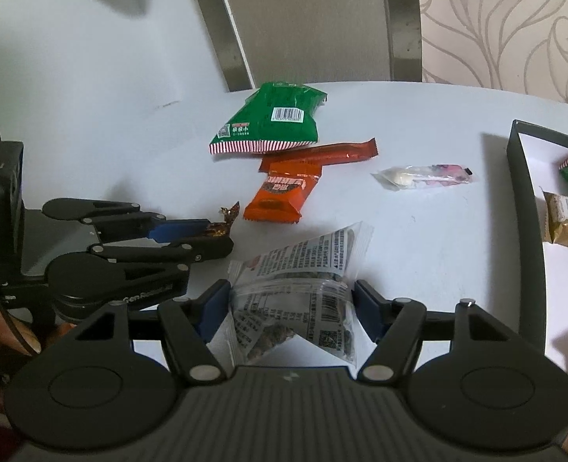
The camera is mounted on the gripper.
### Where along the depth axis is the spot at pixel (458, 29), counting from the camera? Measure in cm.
~35.2 cm

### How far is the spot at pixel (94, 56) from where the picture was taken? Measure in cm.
~41.5 cm

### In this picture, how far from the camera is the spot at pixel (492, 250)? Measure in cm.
~18.5 cm

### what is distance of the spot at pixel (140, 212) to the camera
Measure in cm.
~21.0 cm

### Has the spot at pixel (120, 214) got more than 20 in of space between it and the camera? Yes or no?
No

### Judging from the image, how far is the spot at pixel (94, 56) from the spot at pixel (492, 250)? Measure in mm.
~693 mm

